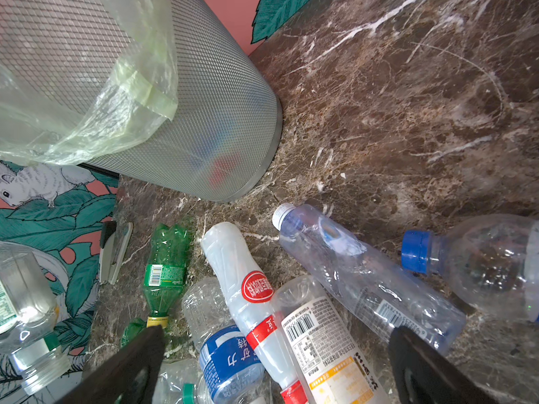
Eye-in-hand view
> Knock the blue-capped bottle @ (x=496, y=270) into the bluish bottle @ (x=356, y=276): which way does the bluish bottle @ (x=356, y=276) go on camera, left or right?
[A] left
[B] right
[A] left
> If something is placed just left of the white bottle @ (x=241, y=280) in the picture, is it on the side of the white bottle @ (x=241, y=280) that faces the blue-capped bottle @ (x=496, y=270)?
[A] yes
[B] no
[B] no
> Suppose a robot drags the bluish bottle @ (x=356, y=276) a little to the left. Relative to the image, is that away from the centre or toward the centre?
[A] toward the centre
[B] away from the centre
[A] toward the centre
> Suppose a radar at the camera lens pinged once. Would the echo off the white bottle @ (x=241, y=280) arrive after the echo off the blue-capped bottle @ (x=496, y=270)?
[A] yes
[B] no
[A] yes
> Which would a lidar pulse from the camera bounce back from later: the white bottle @ (x=241, y=280) or the blue-capped bottle @ (x=496, y=270)?
[A] the white bottle
[B] the blue-capped bottle
[A] the white bottle
